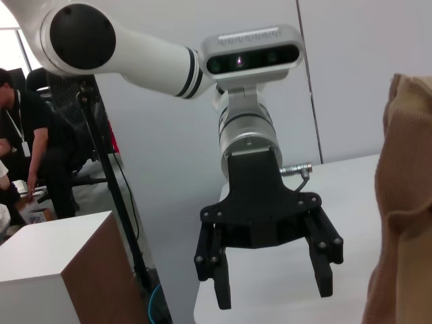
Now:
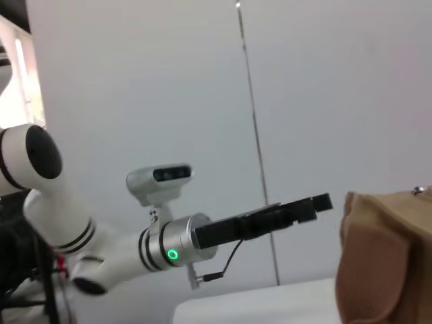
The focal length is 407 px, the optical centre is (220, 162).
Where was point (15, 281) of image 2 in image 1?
[79, 162]
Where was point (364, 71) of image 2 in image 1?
out of view
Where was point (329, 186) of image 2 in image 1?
[379, 59]
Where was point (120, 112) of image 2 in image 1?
out of view
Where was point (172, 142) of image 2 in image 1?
[207, 22]
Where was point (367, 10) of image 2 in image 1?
out of view
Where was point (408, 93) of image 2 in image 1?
out of view
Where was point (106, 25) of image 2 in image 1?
out of view
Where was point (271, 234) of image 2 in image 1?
[314, 114]
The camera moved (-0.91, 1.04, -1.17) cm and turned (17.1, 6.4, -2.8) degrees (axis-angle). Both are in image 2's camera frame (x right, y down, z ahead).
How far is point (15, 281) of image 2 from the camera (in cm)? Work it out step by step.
Same point in image 1: (79, 162)
Lens distortion: small
With the camera's turn undone = (79, 162) rotated by (-17.1, -6.4, 2.8) degrees = (15, 281)
Shift in x = 15 − 15 = 0 px, too small to triangulate
Depth ≈ 283.5 cm
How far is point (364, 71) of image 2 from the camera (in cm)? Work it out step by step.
Same point in image 1: out of view, so can't triangulate
Depth ≈ 75.8 cm
